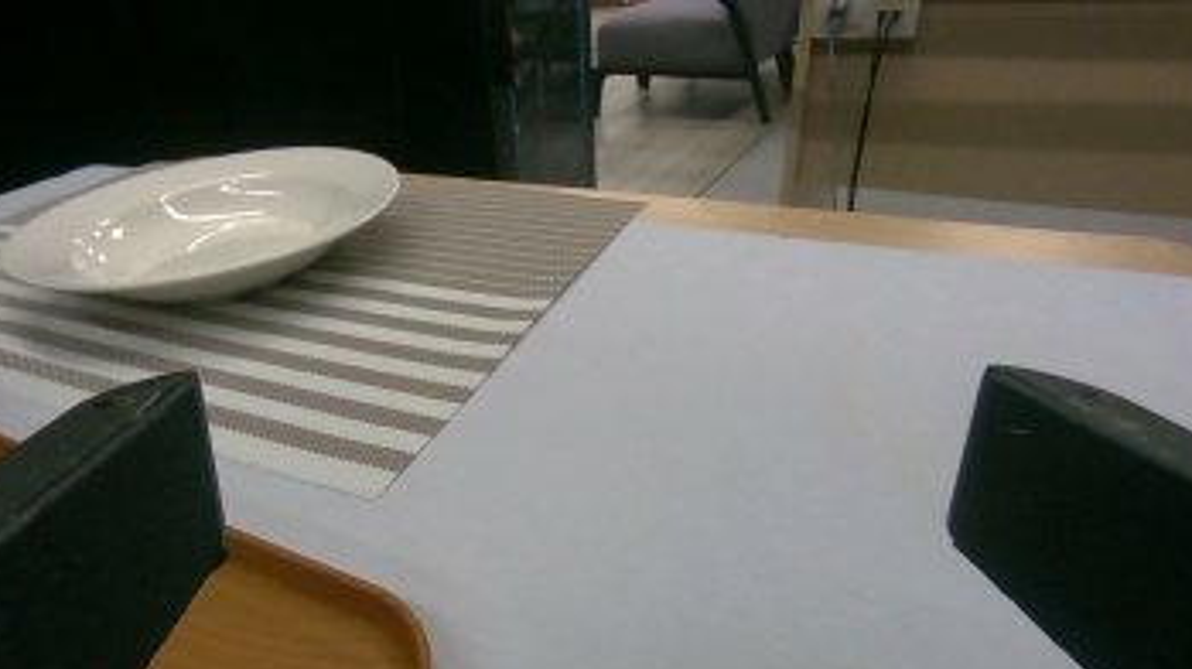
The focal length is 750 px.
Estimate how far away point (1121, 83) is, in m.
1.19
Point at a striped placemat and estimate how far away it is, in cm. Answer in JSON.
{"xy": [343, 360], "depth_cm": 33.0}
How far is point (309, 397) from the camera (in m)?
0.31
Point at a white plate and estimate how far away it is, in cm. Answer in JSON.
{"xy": [192, 230], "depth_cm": 46.2}
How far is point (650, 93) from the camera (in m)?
3.71
